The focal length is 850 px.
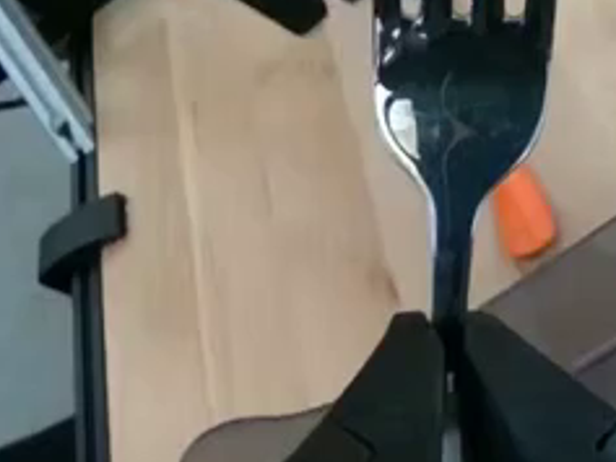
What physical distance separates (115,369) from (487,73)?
31.8 cm

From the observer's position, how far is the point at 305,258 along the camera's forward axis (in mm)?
350

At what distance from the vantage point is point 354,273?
1.090 feet

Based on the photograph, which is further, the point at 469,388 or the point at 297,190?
the point at 297,190

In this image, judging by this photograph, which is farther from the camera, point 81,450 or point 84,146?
point 84,146

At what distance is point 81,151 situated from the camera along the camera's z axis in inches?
18.82

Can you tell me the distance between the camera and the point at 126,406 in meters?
0.380

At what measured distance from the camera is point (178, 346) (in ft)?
1.232

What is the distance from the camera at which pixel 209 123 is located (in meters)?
0.422

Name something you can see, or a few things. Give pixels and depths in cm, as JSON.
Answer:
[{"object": "fork", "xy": [461, 86], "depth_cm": 10.5}]

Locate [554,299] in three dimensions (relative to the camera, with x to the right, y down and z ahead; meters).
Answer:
(0.082, 0.023, 0.276)

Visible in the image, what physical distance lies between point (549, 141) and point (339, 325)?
106 mm

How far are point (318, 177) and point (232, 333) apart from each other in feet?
0.245

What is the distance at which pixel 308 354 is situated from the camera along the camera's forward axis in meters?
0.331

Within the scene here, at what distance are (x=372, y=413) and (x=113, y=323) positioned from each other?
13.57 inches

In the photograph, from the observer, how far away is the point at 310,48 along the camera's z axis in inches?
15.72

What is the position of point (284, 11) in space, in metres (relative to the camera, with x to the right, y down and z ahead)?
(-0.006, -0.059, 0.228)

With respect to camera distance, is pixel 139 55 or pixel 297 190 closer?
pixel 297 190
